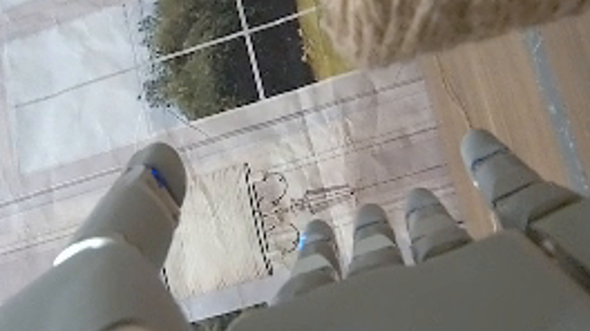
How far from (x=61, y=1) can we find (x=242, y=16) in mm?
220

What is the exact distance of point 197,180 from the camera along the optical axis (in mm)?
528

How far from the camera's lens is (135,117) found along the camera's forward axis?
0.541 metres

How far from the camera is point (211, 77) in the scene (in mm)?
543

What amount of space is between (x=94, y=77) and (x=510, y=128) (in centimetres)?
43.5

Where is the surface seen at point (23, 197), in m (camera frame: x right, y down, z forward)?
(-0.306, 0.033, 0.539)

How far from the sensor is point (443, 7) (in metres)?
0.089

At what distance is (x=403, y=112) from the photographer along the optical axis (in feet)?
1.732

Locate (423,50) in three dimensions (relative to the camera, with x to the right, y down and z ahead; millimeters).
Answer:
(25, -21, 102)

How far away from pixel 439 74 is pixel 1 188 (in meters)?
0.482

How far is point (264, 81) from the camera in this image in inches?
21.20

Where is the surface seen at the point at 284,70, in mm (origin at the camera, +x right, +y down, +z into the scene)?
(-13, -95, 539)

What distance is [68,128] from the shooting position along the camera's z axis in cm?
54.6

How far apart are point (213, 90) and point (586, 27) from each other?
389 mm

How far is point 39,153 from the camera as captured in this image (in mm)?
545

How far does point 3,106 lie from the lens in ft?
1.827
